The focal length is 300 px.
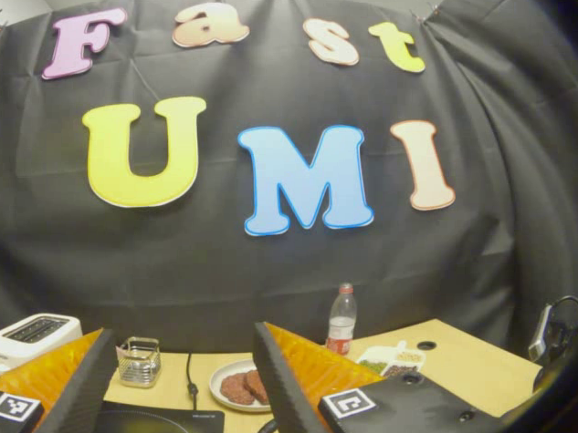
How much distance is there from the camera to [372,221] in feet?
2.59

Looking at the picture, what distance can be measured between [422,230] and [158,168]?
784 mm

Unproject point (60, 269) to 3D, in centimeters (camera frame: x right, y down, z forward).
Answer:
(-58.1, 17.4, 58.1)

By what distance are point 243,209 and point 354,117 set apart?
0.48m

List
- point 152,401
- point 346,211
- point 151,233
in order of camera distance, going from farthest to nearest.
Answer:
point 346,211, point 151,233, point 152,401

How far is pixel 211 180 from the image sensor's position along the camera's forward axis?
702 mm

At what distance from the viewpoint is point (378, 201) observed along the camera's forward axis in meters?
0.80

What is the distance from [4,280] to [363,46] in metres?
1.57

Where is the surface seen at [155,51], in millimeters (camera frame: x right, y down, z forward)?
(-385, -627, 743)

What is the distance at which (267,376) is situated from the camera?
0.384 feet

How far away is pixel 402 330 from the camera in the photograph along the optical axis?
78.5cm

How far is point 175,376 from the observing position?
1.798ft

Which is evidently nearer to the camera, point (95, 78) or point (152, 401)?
point (152, 401)

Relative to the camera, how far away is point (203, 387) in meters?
0.51

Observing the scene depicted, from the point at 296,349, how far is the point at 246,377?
0.52 metres

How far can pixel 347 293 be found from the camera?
64.3cm

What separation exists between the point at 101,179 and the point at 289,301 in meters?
0.61

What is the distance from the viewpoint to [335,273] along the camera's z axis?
0.76m

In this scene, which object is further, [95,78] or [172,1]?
[172,1]

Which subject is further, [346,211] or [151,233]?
[346,211]

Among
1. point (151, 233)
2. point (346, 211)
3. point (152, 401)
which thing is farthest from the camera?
point (346, 211)

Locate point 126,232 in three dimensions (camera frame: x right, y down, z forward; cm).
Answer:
(-39.2, 5.0, 63.0)

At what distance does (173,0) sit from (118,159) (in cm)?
87.7
